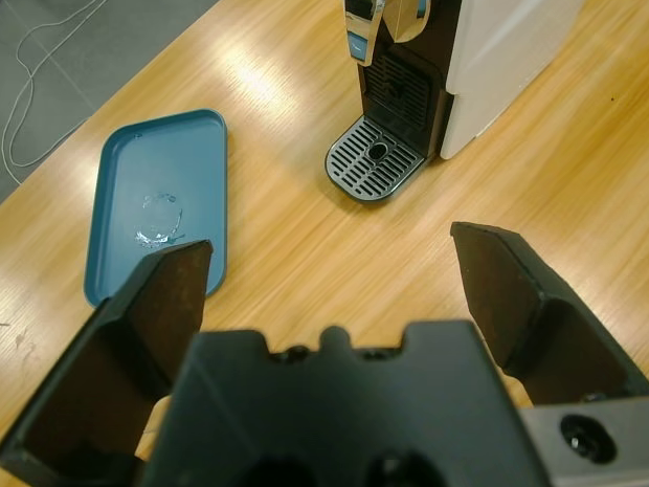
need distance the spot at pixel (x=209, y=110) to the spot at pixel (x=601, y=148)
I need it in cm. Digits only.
42.8
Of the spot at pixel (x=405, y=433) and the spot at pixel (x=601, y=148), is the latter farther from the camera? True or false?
true
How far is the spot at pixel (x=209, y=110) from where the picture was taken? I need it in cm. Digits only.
39.7
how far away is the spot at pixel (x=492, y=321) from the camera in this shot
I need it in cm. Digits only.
9.1
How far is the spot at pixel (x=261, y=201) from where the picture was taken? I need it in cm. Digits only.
35.7
